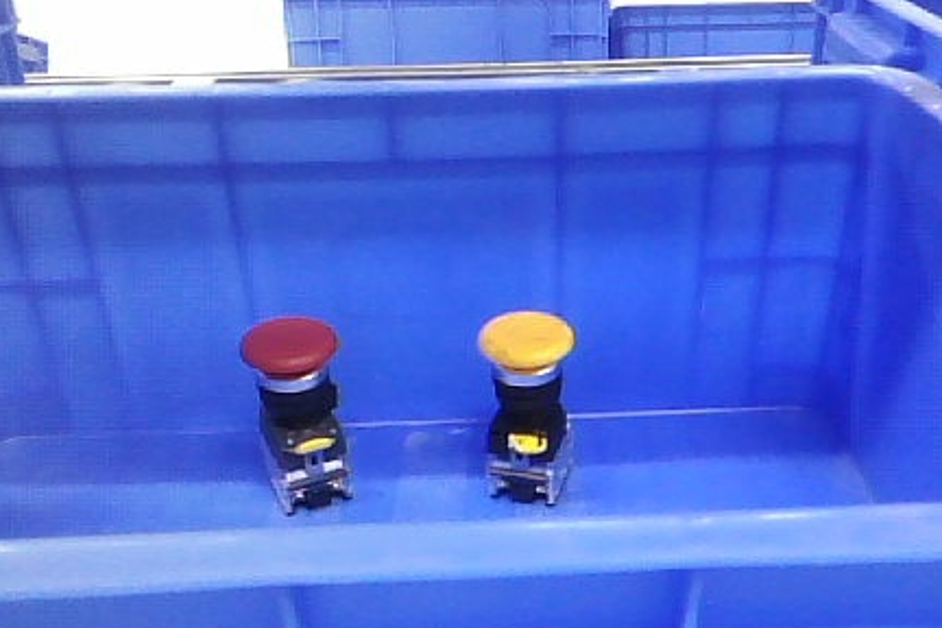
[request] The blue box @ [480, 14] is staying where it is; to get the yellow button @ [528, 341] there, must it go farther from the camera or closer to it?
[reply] farther
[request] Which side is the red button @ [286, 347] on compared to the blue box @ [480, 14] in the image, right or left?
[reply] left
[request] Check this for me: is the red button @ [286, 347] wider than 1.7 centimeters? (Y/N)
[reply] Y
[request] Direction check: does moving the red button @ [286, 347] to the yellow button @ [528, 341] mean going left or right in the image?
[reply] right
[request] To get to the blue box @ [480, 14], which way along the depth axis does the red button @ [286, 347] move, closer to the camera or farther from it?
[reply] farther
